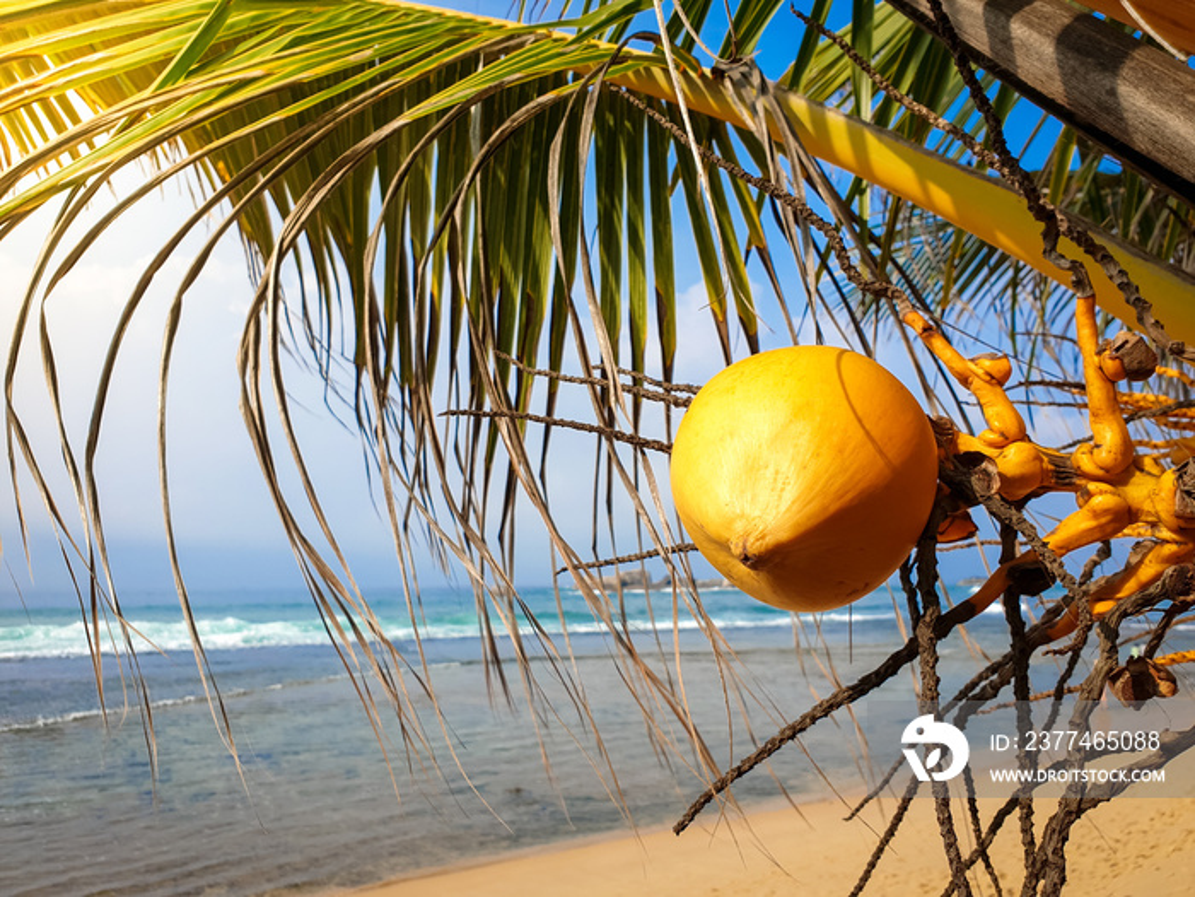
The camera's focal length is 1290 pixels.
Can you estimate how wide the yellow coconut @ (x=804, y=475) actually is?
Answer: Just about 17.0 cm.
